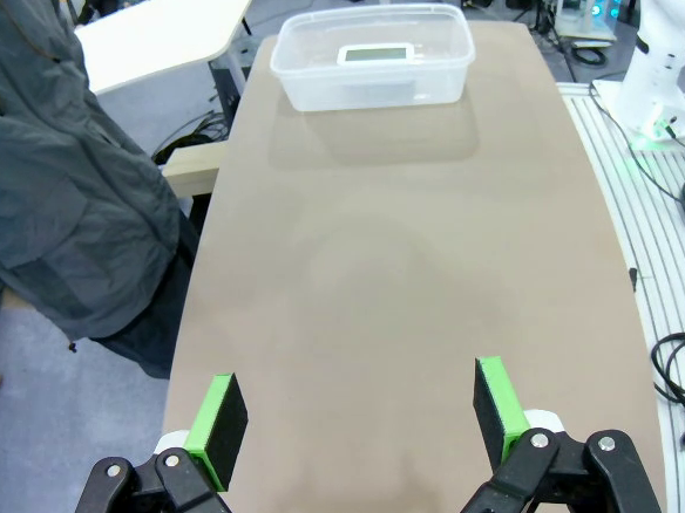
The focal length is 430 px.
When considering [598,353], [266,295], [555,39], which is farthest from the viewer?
[555,39]

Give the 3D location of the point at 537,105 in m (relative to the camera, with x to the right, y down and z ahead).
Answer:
(0.336, -0.262, 0.652)

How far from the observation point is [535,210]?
549 millimetres

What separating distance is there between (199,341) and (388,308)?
0.245 metres

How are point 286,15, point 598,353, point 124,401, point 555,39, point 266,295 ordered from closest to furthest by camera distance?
point 598,353 → point 266,295 → point 124,401 → point 555,39 → point 286,15

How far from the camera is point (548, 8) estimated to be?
6.776 ft

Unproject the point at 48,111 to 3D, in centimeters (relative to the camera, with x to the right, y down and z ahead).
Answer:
(-39.1, -19.2, 44.7)

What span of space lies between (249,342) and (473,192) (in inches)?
14.38

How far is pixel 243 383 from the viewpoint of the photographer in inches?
19.13

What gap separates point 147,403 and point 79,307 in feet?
3.597

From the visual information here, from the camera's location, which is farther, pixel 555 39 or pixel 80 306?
pixel 555 39

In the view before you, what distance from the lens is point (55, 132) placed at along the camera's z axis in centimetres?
45.3

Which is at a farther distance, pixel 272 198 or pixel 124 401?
pixel 124 401

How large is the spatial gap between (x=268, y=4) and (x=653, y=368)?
3.509 m

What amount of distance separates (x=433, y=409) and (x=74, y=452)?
1695 millimetres

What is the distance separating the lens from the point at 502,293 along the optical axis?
0.495 meters

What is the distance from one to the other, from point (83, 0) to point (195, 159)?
321.8cm

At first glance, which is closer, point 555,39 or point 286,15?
point 555,39

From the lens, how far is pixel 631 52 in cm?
208.8

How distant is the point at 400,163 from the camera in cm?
62.5

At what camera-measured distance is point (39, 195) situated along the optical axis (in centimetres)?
44.1

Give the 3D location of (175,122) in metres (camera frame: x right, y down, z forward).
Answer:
(-0.997, -0.797, 2.320)

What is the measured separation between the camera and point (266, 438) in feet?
1.469
